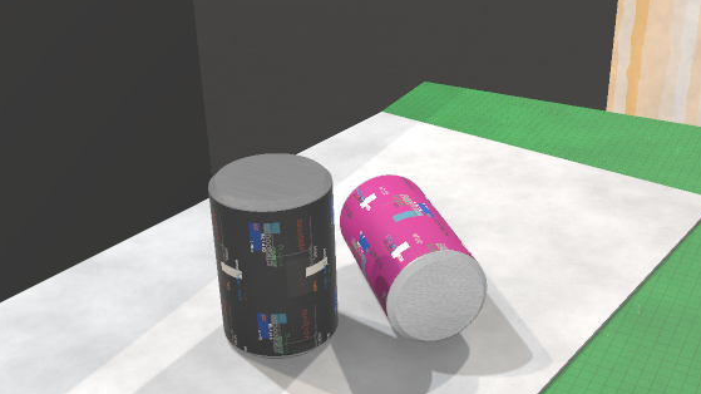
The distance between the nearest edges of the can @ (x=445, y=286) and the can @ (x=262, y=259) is 0.021 m.
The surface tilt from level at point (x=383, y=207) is 24 deg.
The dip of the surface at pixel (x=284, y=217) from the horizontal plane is 90 deg.
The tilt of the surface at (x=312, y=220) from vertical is 0 deg.
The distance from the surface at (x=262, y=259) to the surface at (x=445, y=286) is 0.114 m.
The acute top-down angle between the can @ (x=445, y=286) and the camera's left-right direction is 75 deg.
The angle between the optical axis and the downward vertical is 63 deg.
